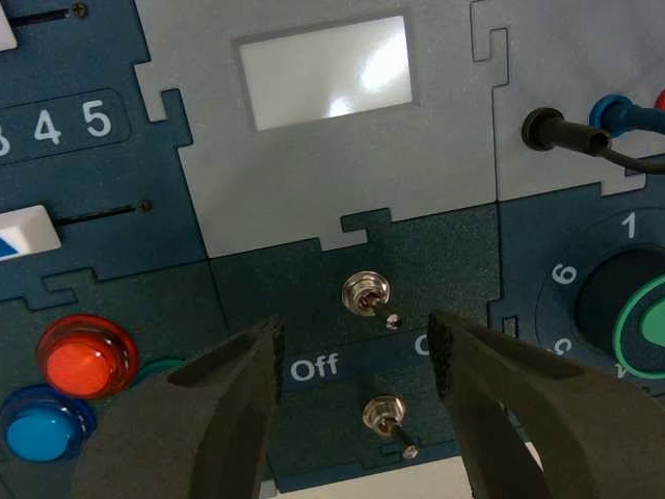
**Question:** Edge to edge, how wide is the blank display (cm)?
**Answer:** 2.6

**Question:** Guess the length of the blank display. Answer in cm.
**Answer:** 5.0

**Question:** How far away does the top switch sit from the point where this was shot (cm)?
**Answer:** 15.7

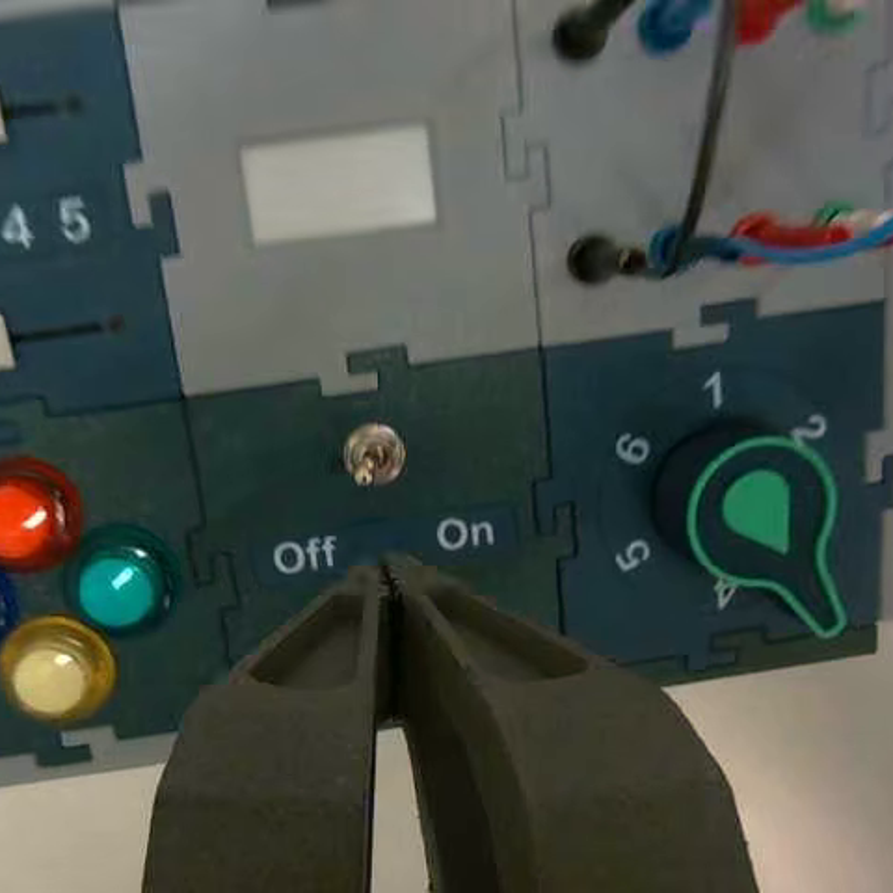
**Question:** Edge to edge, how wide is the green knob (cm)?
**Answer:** 5.0

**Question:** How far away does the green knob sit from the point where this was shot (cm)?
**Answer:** 21.8

